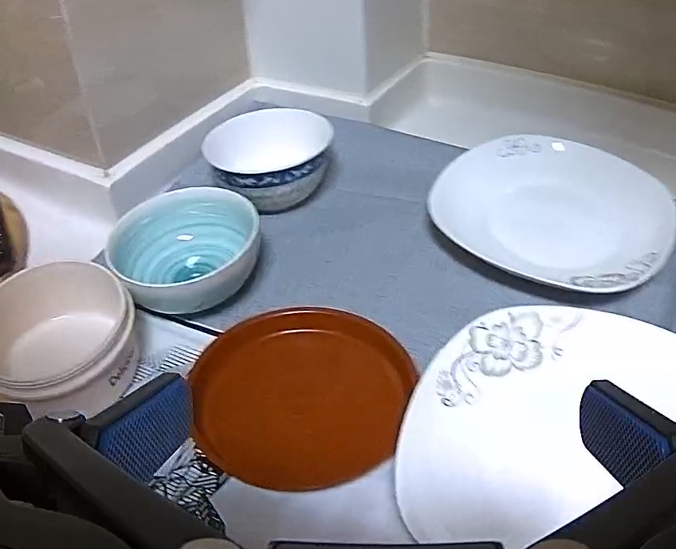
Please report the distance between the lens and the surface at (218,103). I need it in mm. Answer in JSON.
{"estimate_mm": 603}
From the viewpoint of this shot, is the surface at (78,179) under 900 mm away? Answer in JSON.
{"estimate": true}
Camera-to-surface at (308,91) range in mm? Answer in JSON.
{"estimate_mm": 618}
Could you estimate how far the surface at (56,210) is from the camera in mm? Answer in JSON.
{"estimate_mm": 569}
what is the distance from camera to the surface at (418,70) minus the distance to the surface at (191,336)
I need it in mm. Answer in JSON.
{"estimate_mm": 233}
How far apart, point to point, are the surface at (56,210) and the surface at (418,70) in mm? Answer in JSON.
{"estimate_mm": 428}
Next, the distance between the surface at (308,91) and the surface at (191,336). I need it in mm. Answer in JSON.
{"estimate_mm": 316}
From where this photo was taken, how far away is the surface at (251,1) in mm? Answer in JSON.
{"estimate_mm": 581}
